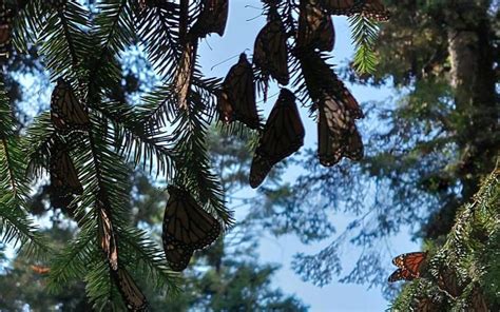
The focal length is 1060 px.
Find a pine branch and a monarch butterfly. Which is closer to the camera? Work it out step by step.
Pine branch: at (364, 42), depth ≈ 81.4 cm
Monarch butterfly: at (277, 137), depth ≈ 61.7 cm
Comparison: 61.7 < 81.4
Closer: monarch butterfly
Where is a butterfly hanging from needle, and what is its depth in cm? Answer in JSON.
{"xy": [408, 266], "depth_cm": 94.5}
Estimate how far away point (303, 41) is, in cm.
62.1
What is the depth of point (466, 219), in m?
0.978
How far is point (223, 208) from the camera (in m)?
0.789
